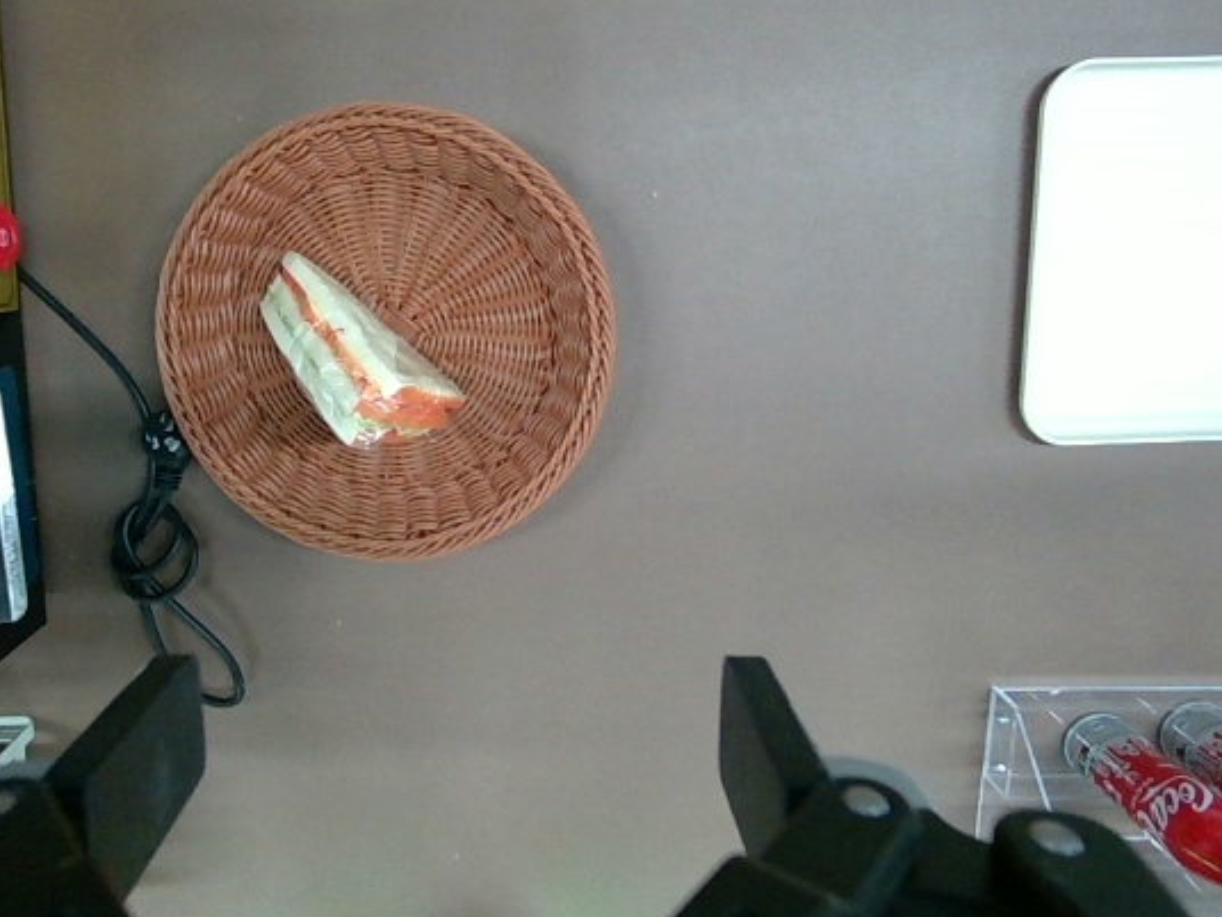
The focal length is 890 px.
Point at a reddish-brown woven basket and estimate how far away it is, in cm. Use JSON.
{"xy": [425, 211], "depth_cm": 58.8}
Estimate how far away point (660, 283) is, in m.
0.617
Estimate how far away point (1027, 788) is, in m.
0.687
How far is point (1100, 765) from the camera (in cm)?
65.1
